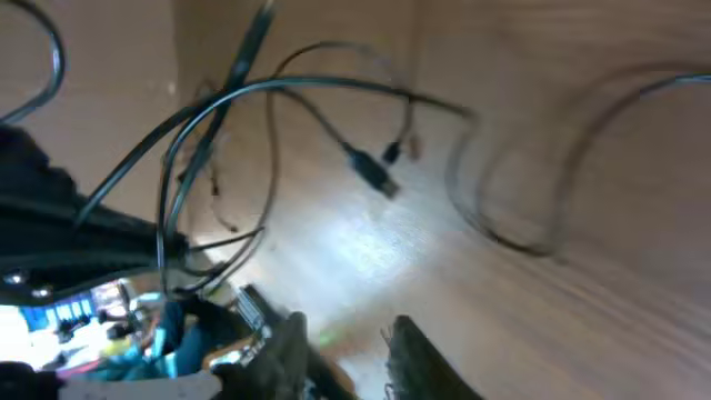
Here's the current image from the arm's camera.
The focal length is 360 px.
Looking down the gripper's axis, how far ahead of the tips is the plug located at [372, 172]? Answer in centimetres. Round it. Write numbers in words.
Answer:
Twenty-nine centimetres
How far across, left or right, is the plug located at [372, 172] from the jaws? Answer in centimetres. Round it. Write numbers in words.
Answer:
Right by two centimetres
